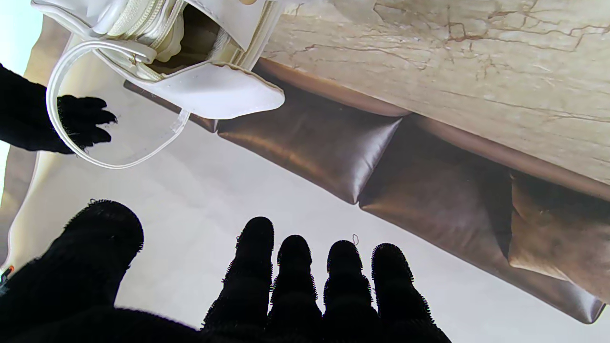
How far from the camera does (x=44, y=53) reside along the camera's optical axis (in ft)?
2.856

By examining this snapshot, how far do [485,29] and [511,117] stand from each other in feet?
0.655

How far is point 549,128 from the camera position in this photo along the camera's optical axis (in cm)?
32.5

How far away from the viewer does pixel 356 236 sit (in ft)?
1.737

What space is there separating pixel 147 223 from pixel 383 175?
60.3 centimetres

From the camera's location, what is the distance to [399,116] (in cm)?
53.7

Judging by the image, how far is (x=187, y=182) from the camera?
0.662 meters

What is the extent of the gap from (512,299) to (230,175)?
60.5 cm

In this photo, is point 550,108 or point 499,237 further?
point 499,237

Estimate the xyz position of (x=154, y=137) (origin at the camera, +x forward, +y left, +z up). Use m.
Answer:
(0.731, 0.406, 0.121)

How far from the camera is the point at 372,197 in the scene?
53.1cm

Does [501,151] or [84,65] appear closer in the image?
[501,151]

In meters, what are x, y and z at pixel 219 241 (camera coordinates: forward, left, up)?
(0.614, 0.185, -0.145)

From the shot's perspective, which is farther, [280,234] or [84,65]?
[84,65]

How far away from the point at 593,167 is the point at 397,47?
0.356m

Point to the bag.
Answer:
[210, 85]

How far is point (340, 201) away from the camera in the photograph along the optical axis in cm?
54.7

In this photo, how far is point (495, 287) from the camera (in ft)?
1.485
